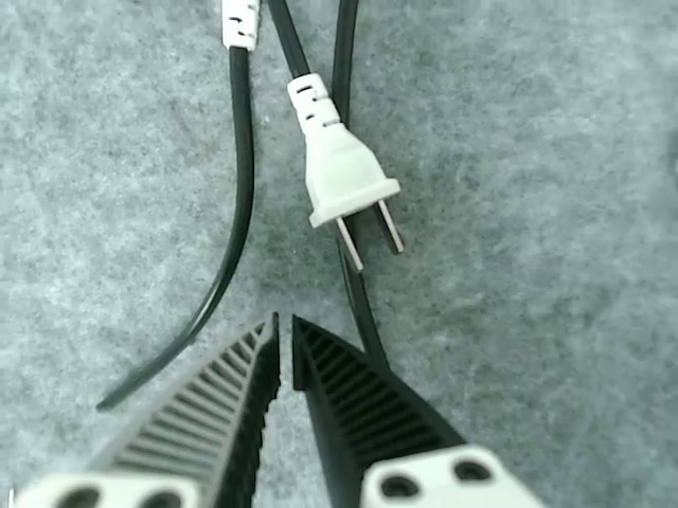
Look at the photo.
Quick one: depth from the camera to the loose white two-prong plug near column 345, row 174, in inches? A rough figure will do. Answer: Approximately 4 inches.
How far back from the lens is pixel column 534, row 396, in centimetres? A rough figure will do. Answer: Approximately 12 centimetres.
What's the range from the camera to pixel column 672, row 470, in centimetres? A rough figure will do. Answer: Approximately 12 centimetres.
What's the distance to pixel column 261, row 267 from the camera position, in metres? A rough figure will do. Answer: Approximately 0.12 metres.
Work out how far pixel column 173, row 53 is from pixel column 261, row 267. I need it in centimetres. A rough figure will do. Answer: Approximately 6 centimetres.
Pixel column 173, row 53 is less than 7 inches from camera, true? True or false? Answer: True.
